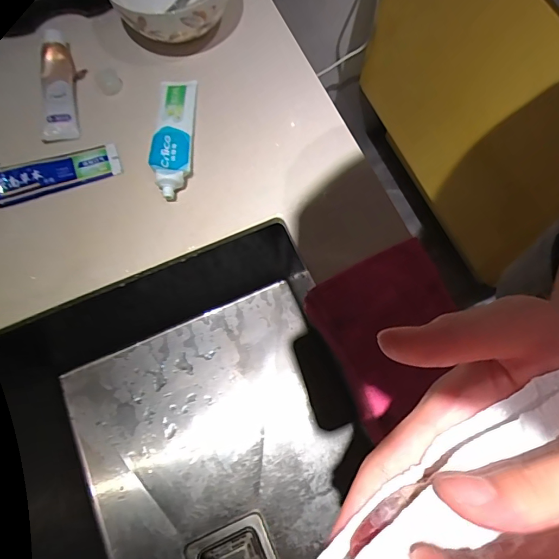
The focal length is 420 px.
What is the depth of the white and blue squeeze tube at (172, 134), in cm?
48.2
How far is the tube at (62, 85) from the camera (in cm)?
51.4
